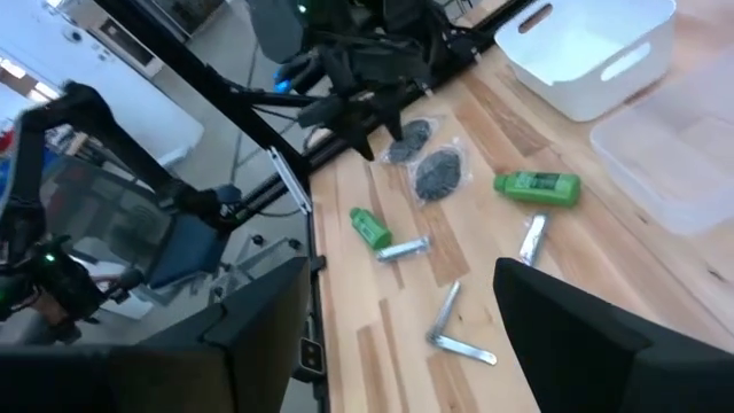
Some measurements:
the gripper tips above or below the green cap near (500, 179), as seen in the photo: below
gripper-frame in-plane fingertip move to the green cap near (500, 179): 0.163m to the right, 0.078m down
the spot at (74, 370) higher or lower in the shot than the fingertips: lower
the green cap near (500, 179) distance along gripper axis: 0.369m
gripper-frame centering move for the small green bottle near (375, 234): 0.002m to the right, 0.175m down
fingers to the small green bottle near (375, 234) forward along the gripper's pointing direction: 0.410m
